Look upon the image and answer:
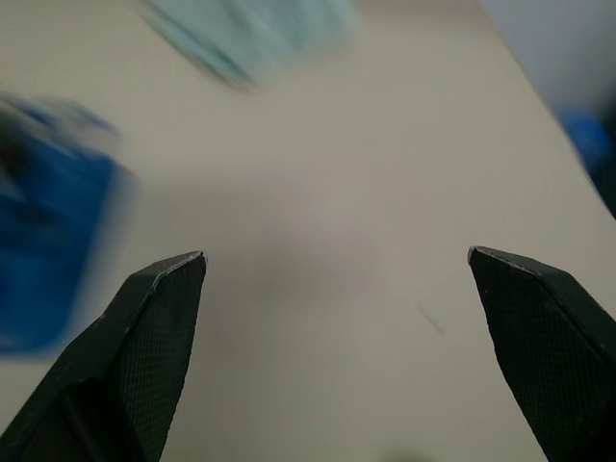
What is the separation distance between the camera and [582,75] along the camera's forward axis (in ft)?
3.085

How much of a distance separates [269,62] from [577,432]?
37.9 centimetres

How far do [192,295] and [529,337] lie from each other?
74 millimetres

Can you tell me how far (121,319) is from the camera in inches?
2.54

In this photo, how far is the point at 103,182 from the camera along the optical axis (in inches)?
9.26

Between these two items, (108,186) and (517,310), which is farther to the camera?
(108,186)

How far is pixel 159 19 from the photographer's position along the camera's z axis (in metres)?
0.411

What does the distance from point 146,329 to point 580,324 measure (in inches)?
2.92

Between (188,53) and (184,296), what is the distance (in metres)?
0.365

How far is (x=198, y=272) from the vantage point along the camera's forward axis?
95mm

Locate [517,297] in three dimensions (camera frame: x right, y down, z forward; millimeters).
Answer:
(45, 15, 80)

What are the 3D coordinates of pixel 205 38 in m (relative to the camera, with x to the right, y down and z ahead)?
(-0.103, -0.201, 0.395)

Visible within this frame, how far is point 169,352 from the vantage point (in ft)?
0.249

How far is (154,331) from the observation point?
0.069 metres

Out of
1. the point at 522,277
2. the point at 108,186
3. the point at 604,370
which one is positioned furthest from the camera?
the point at 108,186

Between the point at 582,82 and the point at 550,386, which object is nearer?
the point at 550,386

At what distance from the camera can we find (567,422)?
65 mm

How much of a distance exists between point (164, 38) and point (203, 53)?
52 millimetres

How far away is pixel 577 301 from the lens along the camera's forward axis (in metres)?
0.067

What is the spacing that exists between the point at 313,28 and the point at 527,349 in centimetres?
36.3

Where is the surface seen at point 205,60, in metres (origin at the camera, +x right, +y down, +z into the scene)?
(-0.097, -0.168, 0.374)

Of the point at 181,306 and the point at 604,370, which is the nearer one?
the point at 604,370

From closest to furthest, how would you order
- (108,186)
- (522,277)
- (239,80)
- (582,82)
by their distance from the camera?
(522,277) < (108,186) < (239,80) < (582,82)
